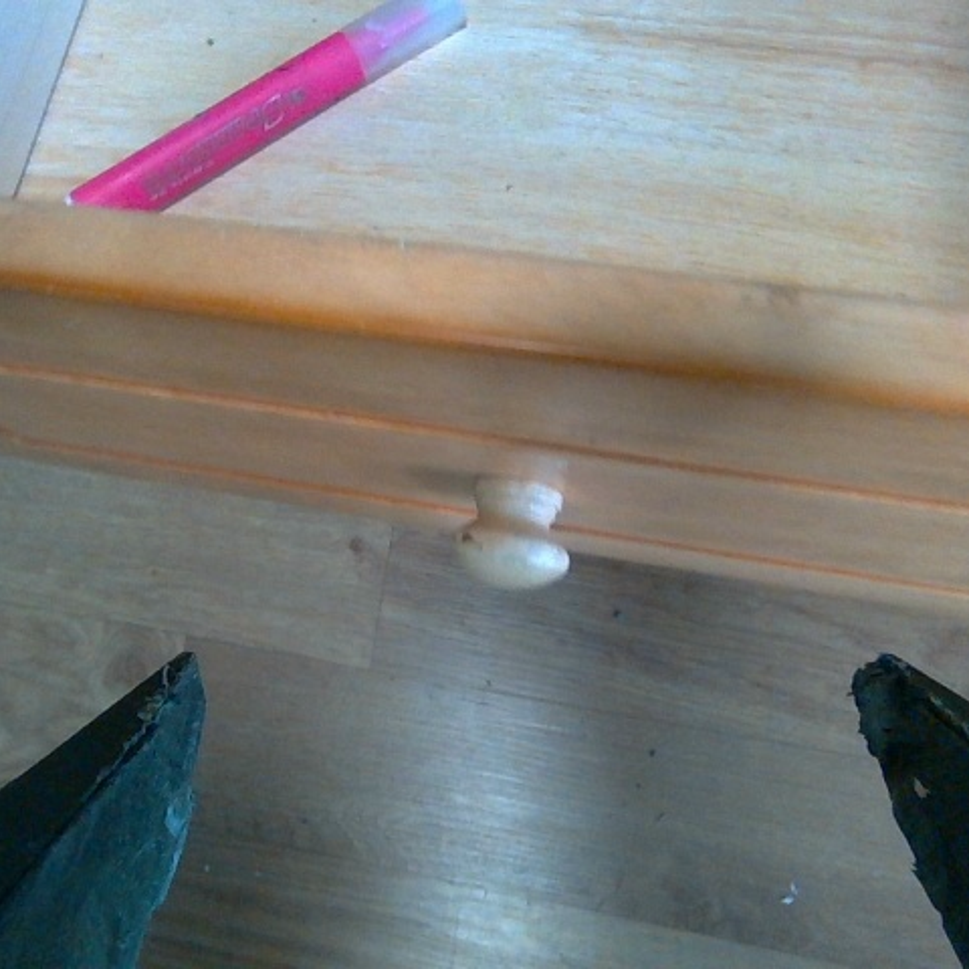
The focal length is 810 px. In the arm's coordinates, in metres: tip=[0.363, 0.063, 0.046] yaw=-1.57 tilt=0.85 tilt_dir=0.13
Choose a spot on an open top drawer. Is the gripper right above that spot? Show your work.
Open top drawer: at (451, 364)
Where the gripper would land: (549, 741)
Offset right in the image ≈ -0.008 m
Offset up in the image ≈ 0.042 m
Image right, in the arm's axes = (cos(yaw), sin(yaw)) = (cos(-1.57), sin(-1.57)) = (0.001, -1.000)
Image up, in the arm's axes = (-sin(yaw), cos(yaw)) = (1.000, 0.001)
Move = offset right · image right + offset up · image up = -0.008 · (0.001, -1.000) + 0.042 · (1.000, 0.001) = (0.042, 0.008) m
Target = tip + move = (0.363, 0.063) + (0.042, 0.008) = (0.405, 0.071) m
Length of the move = √(0.042² + 0.008²) = 0.043 m
Lined up (within 0.02 m)? 0.043 ≥ 0.02, so no
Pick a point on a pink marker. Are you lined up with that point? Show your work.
Pink marker: at (259, 114)
Where the gripper would land: (549, 741)
Offset right in the image ≈ -0.077 m
Offset up in the image ≈ 0.167 m
Image right, in the arm's axes = (cos(yaw), sin(yaw)) = (cos(-1.57), sin(-1.57)) = (0.001, -1.000)
Image up, in the arm's axes = (-sin(yaw), cos(yaw)) = (1.000, 0.001)
Move = offset right · image right + offset up · image up = -0.077 · (0.001, -1.000) + 0.167 · (1.000, 0.001) = (0.167, 0.077) m
Target = tip + move = (0.363, 0.063) + (0.167, 0.077) = (0.530, 0.140) m
Length of the move = √(0.167² + 0.077²) = 0.184 m
Lined up (within 0.02 m)? 0.184 ≥ 0.02, so no
